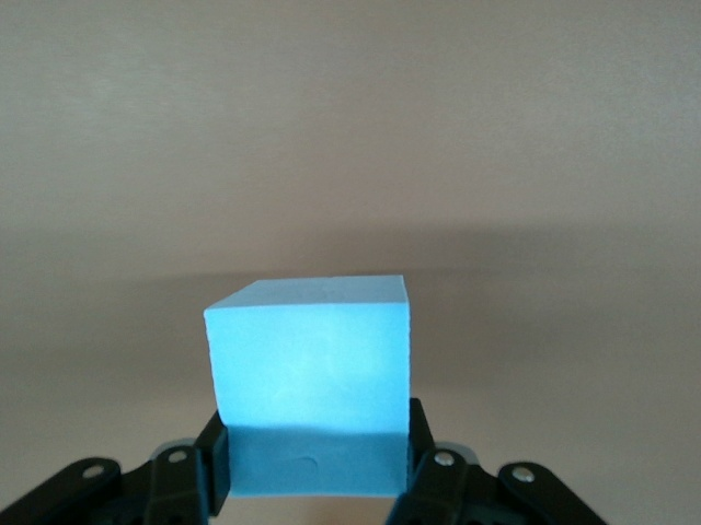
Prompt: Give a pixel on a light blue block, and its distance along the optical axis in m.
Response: <309, 372>, 0.125 m

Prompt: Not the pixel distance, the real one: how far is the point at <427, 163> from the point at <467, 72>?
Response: ~0.054 m

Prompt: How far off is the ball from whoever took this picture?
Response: No ball in view, so I can't say.

